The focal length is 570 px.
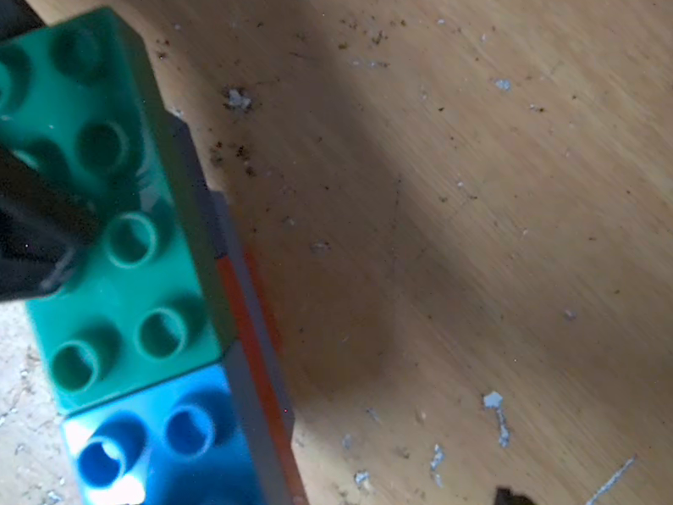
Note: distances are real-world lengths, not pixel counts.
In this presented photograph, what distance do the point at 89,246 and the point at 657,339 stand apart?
0.546ft

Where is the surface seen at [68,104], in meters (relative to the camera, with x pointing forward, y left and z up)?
(0.097, 0.048, 0.025)

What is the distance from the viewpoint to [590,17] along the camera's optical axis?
175mm

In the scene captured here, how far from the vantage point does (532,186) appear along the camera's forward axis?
0.583 feet

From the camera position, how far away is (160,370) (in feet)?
0.333

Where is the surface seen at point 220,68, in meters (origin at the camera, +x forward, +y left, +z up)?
(0.172, 0.036, 0.054)

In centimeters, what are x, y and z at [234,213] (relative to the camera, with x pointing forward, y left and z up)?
(17.5, 3.2, 1.2)

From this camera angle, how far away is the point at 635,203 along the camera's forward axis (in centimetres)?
17.9

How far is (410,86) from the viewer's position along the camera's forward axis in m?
0.175

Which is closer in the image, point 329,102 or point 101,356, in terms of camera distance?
point 101,356

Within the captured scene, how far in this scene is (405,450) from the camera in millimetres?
181

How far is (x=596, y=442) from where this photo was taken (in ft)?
0.600

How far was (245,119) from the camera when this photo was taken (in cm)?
17.3

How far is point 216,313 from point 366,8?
0.359ft

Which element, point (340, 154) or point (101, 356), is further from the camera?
point (340, 154)

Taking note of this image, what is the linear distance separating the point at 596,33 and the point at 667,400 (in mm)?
107

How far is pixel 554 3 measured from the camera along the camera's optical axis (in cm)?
17.5

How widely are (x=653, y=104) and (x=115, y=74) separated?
15.9cm

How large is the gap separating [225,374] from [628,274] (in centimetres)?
13.4
